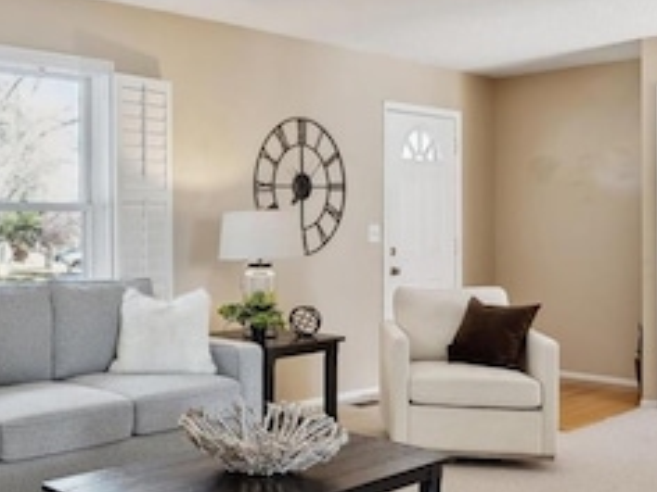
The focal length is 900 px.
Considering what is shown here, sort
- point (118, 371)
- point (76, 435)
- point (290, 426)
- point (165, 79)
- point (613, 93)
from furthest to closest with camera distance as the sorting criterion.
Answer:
point (613, 93)
point (165, 79)
point (118, 371)
point (76, 435)
point (290, 426)

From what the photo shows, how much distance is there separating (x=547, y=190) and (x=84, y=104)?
13.2 ft

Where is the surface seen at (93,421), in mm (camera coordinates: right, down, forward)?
(-900, 672, 3328)

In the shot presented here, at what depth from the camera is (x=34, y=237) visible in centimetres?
432

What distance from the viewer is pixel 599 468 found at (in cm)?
464

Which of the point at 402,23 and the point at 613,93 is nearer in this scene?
the point at 402,23

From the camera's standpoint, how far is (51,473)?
320 centimetres

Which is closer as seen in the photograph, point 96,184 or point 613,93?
point 96,184

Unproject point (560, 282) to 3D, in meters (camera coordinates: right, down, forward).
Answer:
(1.66, 0.26, 7.32)

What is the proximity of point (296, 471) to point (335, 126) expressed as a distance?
11.8ft

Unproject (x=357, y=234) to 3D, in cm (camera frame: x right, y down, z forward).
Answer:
(15, -8, 617)

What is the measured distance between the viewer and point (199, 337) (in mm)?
4036

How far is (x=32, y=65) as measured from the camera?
4196 mm

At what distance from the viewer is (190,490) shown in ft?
8.41

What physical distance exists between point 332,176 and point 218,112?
1065mm

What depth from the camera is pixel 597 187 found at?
7.14m

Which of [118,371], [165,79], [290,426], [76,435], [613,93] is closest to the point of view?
[290,426]

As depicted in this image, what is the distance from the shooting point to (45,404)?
10.7 ft

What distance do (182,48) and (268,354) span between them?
5.96ft

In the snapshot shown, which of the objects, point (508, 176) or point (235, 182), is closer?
point (235, 182)

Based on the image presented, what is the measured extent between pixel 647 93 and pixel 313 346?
292 cm

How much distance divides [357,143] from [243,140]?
1051 mm

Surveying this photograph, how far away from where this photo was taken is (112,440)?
3414 mm
